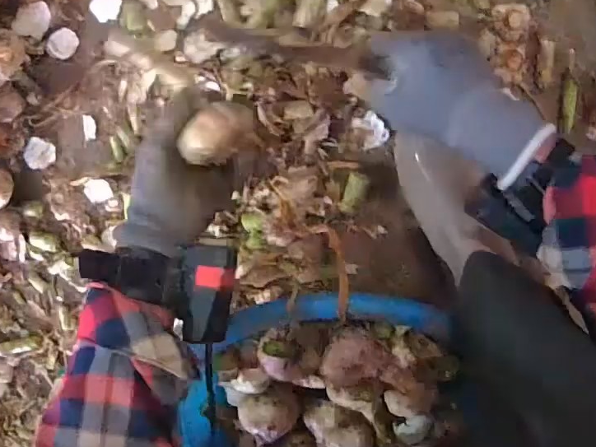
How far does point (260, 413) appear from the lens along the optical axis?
18.58 inches

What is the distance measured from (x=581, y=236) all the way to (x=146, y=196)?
29.0 cm

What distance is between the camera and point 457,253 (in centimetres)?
41.6

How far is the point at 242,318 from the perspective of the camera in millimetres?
435

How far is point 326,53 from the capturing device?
0.315 meters

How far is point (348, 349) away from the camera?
410 millimetres

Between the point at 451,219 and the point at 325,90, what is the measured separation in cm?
15.7

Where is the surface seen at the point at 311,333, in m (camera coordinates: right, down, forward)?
(0.012, 0.094, 0.430)

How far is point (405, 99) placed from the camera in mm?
323

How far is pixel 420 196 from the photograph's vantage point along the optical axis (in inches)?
17.31

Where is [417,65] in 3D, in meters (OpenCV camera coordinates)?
(0.078, -0.099, 0.308)

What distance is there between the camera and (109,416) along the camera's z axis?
292mm

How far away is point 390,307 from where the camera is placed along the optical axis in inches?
15.62

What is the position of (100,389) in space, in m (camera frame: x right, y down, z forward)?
(-0.123, 0.110, 0.296)
